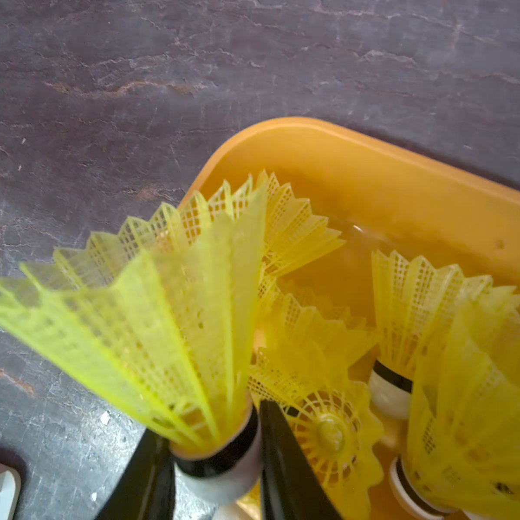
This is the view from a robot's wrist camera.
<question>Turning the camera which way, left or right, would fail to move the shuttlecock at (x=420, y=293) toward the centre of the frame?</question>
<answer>left</answer>
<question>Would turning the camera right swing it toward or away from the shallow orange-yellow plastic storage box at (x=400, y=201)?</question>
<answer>toward</answer>
